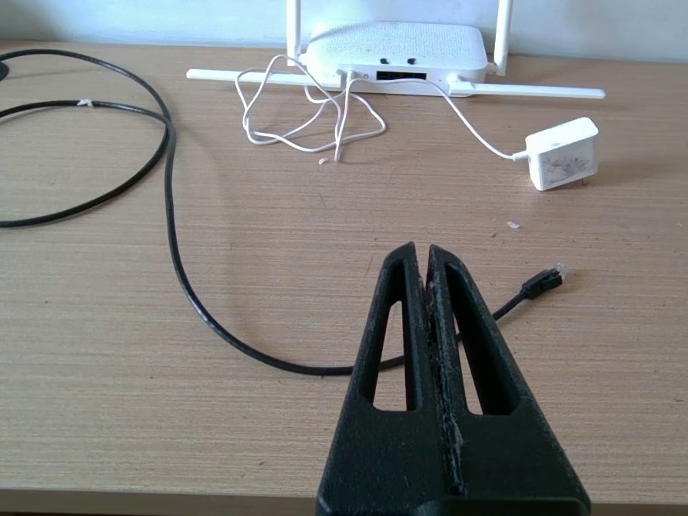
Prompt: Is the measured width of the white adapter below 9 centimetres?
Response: Yes

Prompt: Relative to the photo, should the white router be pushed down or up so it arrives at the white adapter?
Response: down

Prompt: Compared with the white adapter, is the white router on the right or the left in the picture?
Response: left

